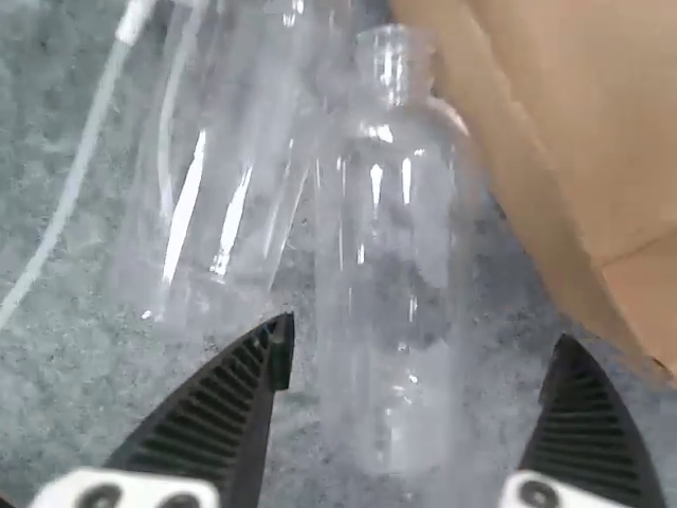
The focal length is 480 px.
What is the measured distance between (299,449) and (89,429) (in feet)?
0.247

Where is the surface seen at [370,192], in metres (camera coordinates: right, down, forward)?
(0.007, -0.020, 0.154)

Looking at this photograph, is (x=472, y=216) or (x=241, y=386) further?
(x=472, y=216)

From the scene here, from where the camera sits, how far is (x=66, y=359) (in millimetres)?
165

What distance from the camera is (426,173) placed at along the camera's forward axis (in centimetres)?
15.3

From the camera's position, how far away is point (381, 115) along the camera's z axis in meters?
0.151

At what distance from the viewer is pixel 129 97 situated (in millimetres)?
144

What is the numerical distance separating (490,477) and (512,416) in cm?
2.6

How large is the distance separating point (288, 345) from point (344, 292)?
0.149 ft

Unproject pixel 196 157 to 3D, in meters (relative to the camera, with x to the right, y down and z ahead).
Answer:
(-0.048, -0.031, 0.150)

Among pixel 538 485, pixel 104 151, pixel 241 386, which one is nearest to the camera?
pixel 538 485

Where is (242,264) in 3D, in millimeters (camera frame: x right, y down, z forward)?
(-35, 3, 159)

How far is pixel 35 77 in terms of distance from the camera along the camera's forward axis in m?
0.140

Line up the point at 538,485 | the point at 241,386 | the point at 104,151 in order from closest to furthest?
the point at 538,485 → the point at 241,386 → the point at 104,151

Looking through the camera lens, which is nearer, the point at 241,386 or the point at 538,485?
the point at 538,485

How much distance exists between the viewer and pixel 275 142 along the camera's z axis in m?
0.150

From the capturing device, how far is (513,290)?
6.46 inches

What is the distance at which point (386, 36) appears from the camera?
0.473 feet

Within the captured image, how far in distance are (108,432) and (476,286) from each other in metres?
0.140

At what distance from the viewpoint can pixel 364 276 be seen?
16.0 cm

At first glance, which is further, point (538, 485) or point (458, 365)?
point (458, 365)

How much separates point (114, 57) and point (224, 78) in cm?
3.2

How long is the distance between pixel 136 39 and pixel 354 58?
0.210 feet
